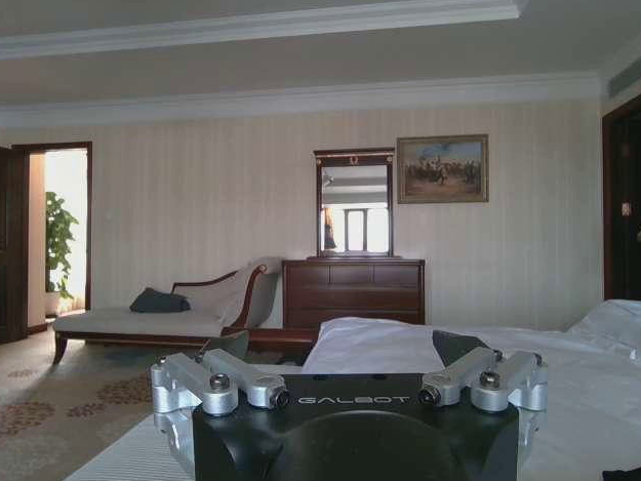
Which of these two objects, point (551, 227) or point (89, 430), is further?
point (551, 227)

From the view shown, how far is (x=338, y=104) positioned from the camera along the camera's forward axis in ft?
11.929

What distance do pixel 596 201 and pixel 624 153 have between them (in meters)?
0.409

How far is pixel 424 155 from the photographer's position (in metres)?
3.512

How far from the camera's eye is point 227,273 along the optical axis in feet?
12.195

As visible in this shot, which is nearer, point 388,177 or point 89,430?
point 89,430

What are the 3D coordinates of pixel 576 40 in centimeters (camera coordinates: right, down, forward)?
(181.8, -141.9, 286.6)

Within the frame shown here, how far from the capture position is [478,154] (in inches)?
135.94

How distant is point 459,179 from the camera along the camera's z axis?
346.7 cm

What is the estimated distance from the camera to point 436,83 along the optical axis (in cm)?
350.0

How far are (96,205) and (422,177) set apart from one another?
3.090 meters

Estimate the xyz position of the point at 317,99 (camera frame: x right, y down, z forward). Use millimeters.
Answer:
(-28, -1271, 3663)

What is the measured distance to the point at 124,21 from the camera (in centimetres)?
280.0

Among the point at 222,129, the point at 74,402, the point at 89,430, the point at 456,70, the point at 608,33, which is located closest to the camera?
the point at 89,430

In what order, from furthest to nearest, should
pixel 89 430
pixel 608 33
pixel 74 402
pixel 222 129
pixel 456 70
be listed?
1. pixel 222 129
2. pixel 456 70
3. pixel 608 33
4. pixel 74 402
5. pixel 89 430

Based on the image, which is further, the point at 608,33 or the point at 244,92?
the point at 244,92

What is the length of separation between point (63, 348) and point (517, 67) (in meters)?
4.306

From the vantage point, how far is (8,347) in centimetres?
363.4

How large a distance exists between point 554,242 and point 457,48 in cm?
174.8

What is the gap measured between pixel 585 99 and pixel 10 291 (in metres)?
5.478

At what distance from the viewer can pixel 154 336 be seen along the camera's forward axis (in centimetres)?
310.5

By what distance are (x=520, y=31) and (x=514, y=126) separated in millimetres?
870

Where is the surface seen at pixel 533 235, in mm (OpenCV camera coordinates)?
(1787, -43, 3373)
